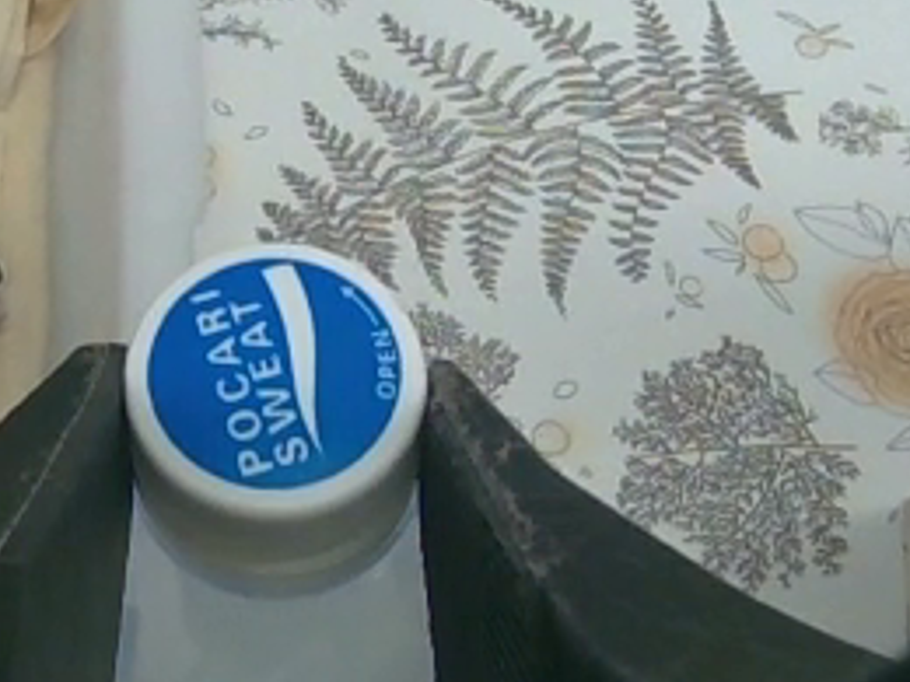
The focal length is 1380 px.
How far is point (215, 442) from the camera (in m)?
0.124
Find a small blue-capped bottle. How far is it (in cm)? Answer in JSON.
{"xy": [274, 680], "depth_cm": 14.2}
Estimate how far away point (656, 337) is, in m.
0.354
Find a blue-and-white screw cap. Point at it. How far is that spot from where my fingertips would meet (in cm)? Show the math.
Where the fingertips would meet: at (267, 388), depth ≈ 14.9 cm
Blue-and-white screw cap: at (274, 382), depth ≈ 12.6 cm
Forward = object depth - fingertip depth = 12.6 - 14.9 = -2.3 cm
Right of the fingertips ≈ 0.1 cm
Down from the fingertips ≈ -0.3 cm
Distance = sqrt(forward^2 + right^2 + down^2) = sqrt((-2.3)^2 + 0.1^2 + (-0.3)^2) = 2.3 cm
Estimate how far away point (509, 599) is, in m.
0.085
